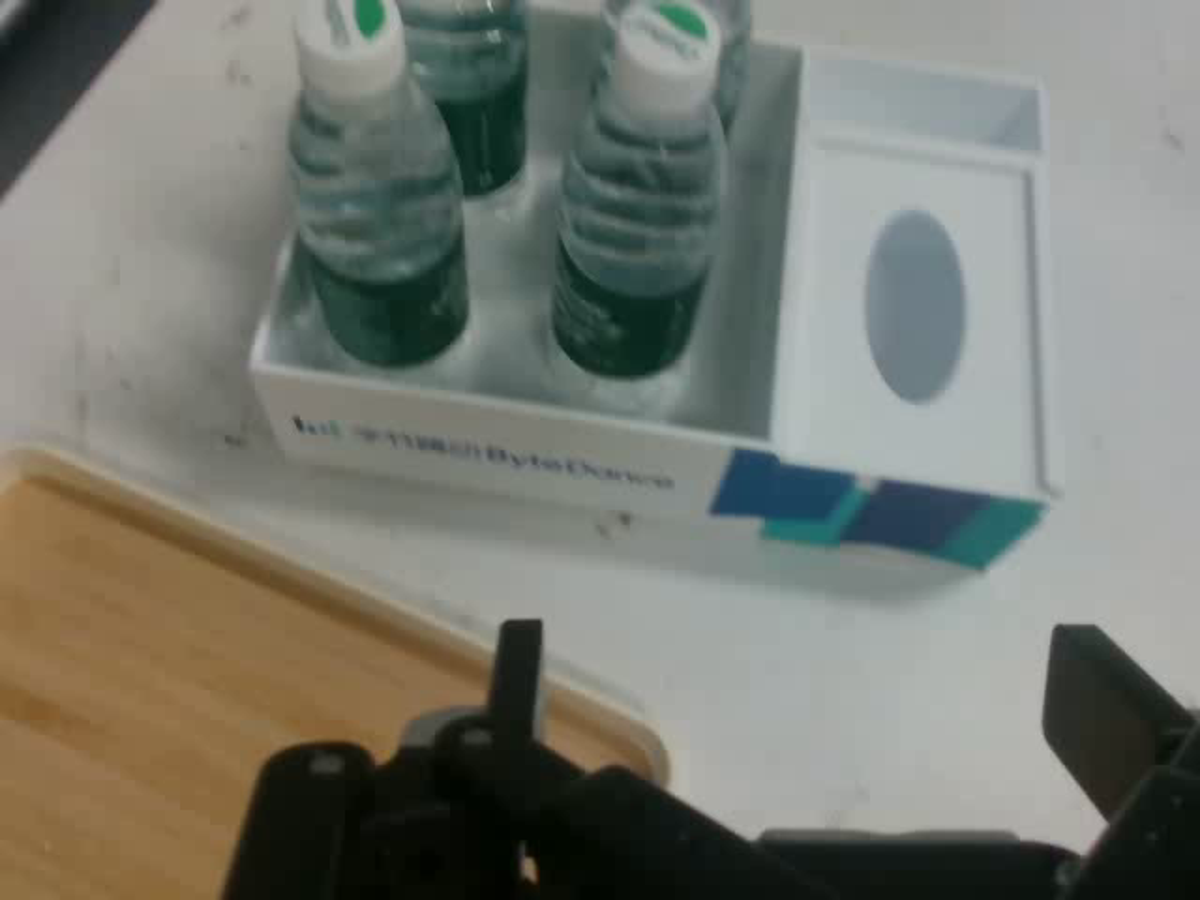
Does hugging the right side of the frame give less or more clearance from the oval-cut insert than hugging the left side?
Less
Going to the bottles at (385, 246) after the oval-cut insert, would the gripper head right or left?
Left
